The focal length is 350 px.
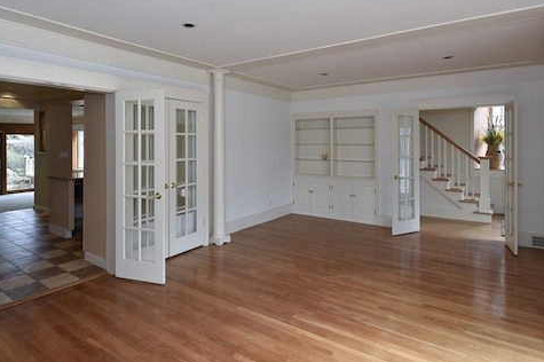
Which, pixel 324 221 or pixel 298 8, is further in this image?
pixel 324 221

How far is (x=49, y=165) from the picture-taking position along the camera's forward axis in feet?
20.5

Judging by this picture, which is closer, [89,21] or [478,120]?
[89,21]

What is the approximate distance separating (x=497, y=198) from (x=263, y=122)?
557 centimetres

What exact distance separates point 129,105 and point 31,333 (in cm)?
248

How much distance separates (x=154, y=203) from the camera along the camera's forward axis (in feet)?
13.1

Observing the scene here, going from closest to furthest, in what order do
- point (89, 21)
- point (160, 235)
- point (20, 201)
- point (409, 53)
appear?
point (89, 21) < point (160, 235) < point (409, 53) < point (20, 201)

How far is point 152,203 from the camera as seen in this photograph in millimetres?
4086

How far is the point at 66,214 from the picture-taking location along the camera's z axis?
19.0 feet

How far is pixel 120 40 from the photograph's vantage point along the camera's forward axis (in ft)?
12.4

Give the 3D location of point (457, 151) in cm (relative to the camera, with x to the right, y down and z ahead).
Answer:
(403, -65, 782)

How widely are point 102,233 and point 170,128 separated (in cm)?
160

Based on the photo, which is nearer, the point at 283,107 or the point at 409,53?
the point at 409,53

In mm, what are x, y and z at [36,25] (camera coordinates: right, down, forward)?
(-2307, -1516, 3238)

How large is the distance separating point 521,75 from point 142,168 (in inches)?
226

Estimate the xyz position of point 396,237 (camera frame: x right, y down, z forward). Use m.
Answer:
(2.10, 0.96, 6.06)

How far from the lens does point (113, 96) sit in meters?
4.06

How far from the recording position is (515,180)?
5072 millimetres

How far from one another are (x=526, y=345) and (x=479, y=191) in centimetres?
549

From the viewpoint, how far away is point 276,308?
3346 millimetres

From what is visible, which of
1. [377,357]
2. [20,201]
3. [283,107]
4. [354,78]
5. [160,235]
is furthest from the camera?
[20,201]

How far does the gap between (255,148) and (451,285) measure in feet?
13.1

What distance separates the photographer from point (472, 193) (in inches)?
305
